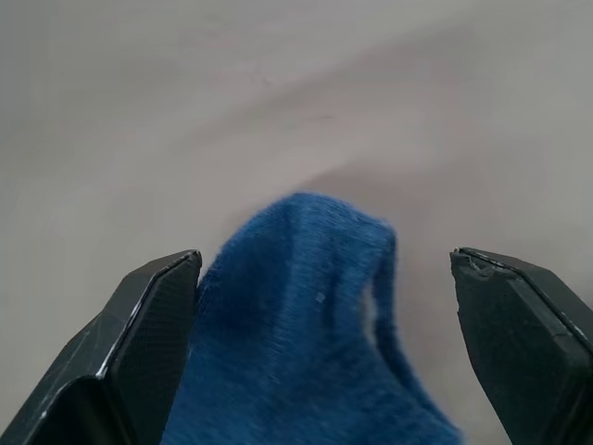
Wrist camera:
Which object, pixel (342, 392) or pixel (319, 111), has more distance to the camera?

Pixel (319, 111), I'd say.

Which object, pixel (101, 314) or pixel (262, 314), has more distance to the camera?

Pixel (262, 314), I'd say.

Which object, pixel (145, 294) or pixel (308, 289), has more distance to the camera?

Pixel (308, 289), I'd say.

Looking at this photo, what's the depth of pixel (171, 265)?

The depth is 3.3 inches.

In the actual world, pixel (171, 265) is how far from pixel (308, 289)?

Approximately 1.4 inches.

